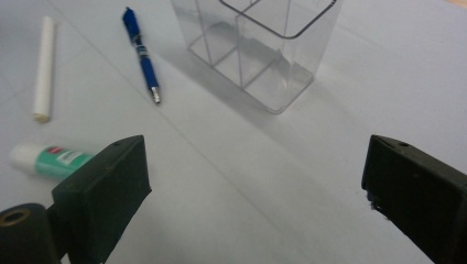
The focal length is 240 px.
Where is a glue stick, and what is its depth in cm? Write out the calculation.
Position in the image: (54, 162)
Endpoints: (47, 175), (53, 146)
Span in pixels = √((53 - 47)² + (175 - 146)²) = 30 px
Physical span ≈ 2.3 cm
Distance from the camera = focal length · physical span / span in pixels = 240 · 2.3 / 30 = 18.4 cm
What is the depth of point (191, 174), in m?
0.19
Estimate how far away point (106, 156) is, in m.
0.07
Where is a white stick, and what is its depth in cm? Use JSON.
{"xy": [41, 111], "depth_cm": 22.2}
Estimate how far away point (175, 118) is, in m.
0.22
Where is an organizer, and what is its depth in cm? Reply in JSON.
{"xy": [258, 39], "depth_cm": 15.1}
